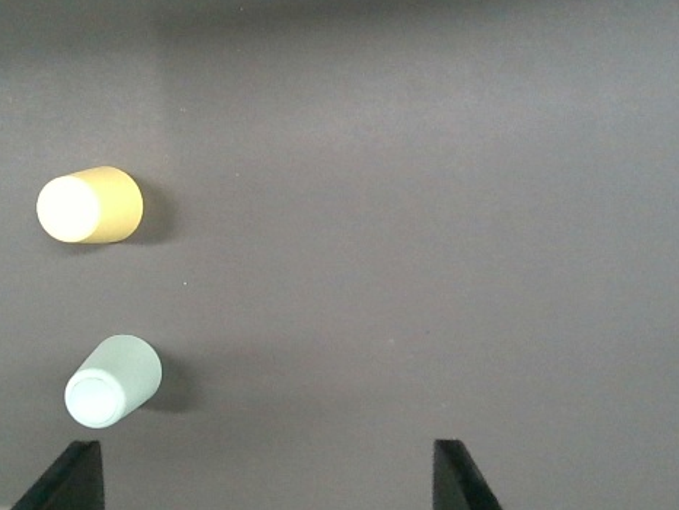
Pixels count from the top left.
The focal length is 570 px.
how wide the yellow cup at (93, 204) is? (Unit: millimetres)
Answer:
My estimate is 67 mm.
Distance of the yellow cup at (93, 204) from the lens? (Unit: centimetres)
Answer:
The camera is 48.0 cm from the yellow cup at (93, 204).
